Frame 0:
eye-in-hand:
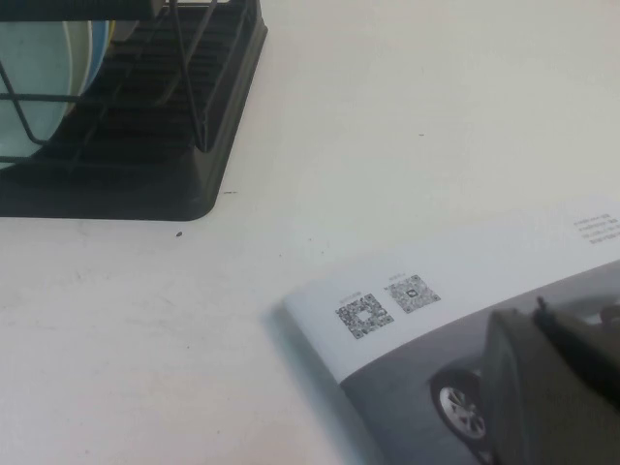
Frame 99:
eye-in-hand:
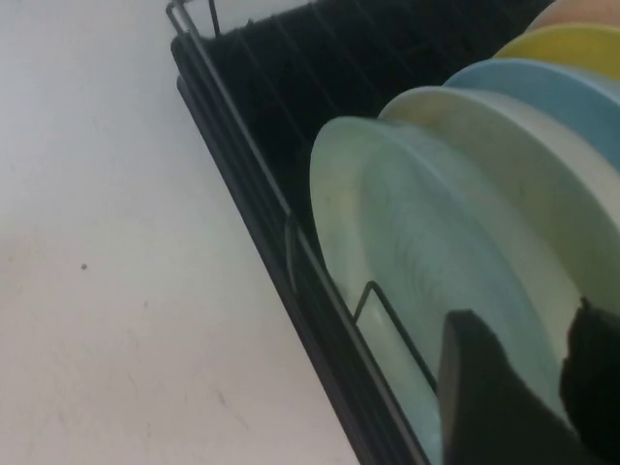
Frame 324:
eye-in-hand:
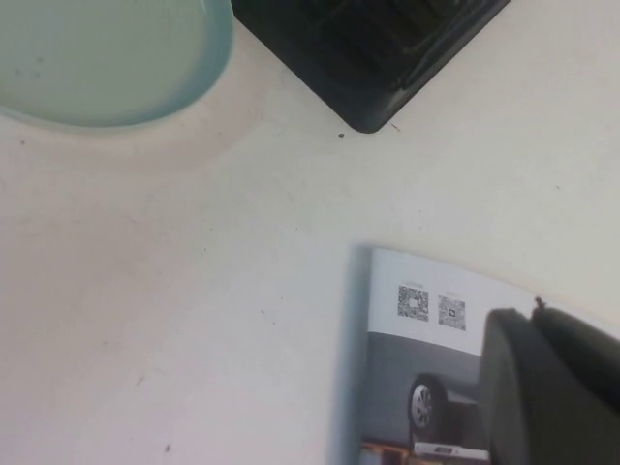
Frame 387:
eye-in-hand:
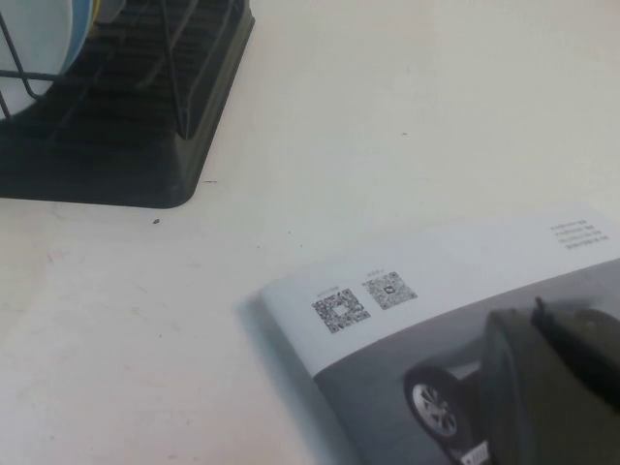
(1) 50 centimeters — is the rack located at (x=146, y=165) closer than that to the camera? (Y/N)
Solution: Y
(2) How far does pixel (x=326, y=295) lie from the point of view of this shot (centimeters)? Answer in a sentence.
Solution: It's about 28 centimeters away.
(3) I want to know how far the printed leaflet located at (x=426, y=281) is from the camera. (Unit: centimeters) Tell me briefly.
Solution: Roughly 28 centimeters.
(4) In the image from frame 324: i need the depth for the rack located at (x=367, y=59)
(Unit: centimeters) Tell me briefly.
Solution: Maybe 39 centimeters.
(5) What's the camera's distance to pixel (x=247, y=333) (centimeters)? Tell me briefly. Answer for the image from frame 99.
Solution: Roughly 35 centimeters.
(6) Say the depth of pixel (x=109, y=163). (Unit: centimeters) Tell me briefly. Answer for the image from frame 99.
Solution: About 41 centimeters from the camera.
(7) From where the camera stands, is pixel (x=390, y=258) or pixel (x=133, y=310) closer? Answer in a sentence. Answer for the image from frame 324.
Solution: Pretty sure it's pixel (x=133, y=310).
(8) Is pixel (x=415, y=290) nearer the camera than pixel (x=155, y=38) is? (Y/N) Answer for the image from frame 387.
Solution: Y
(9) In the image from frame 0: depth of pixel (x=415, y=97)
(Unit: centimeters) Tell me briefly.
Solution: 45 centimeters or so.
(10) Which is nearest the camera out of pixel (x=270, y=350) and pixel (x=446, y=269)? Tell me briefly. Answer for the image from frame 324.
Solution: Pixel (x=270, y=350), it seems.
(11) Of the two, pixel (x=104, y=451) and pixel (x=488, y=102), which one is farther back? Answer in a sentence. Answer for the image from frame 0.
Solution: Pixel (x=488, y=102) is farther.
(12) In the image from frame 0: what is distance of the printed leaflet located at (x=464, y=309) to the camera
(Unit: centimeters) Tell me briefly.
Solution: Close to 27 centimeters.
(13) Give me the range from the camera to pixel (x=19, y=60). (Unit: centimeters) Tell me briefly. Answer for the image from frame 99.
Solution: About 45 centimeters from the camera.
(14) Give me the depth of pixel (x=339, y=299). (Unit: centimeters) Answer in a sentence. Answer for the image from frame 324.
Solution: It's 36 centimeters away.
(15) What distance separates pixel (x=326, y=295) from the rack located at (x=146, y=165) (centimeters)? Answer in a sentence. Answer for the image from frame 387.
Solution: My estimate is 13 centimeters.
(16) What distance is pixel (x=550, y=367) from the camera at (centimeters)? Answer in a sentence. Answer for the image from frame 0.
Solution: That's 9 centimeters.
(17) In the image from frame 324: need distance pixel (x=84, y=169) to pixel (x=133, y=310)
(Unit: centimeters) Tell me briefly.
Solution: About 9 centimeters, straight-line.
